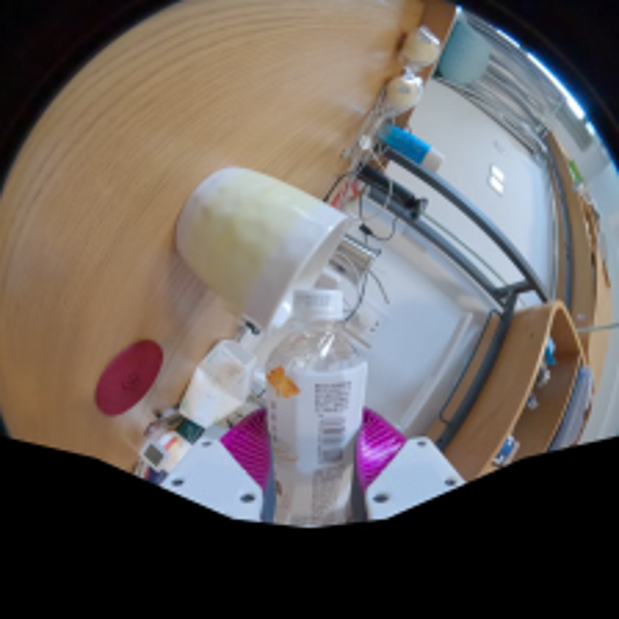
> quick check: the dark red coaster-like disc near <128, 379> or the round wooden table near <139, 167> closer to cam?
the round wooden table
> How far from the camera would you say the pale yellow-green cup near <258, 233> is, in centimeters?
roughly 10.8 cm
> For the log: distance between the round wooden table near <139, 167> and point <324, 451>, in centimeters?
roughly 15.9 cm
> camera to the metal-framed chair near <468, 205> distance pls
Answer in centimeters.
roughly 37.1 cm
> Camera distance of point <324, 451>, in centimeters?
roughly 10.1 cm
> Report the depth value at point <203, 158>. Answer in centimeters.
roughly 10.6 cm
